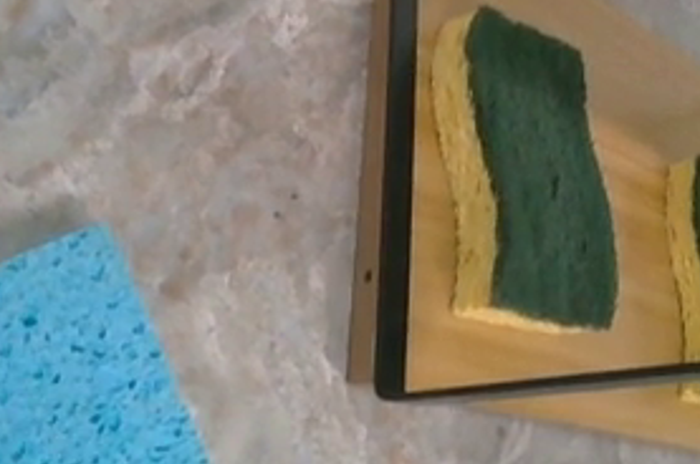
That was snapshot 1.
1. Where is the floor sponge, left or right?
right
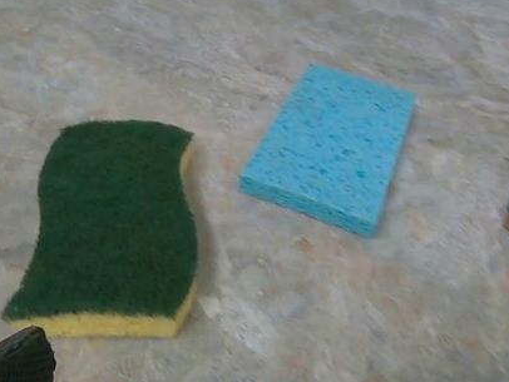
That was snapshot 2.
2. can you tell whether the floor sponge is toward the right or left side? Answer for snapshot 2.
left
